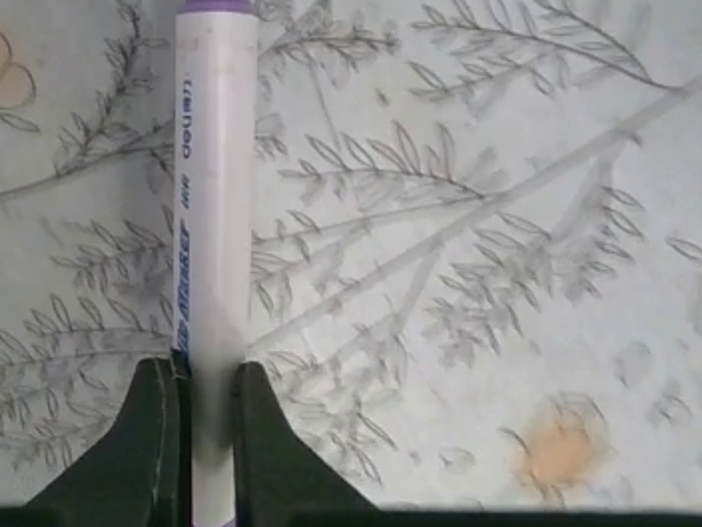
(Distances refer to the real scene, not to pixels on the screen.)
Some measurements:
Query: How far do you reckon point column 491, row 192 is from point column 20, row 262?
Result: The distance is about 89 mm.
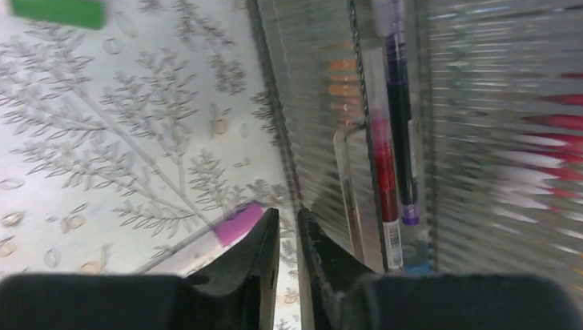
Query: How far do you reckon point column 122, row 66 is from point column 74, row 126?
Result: The distance is about 34 mm.
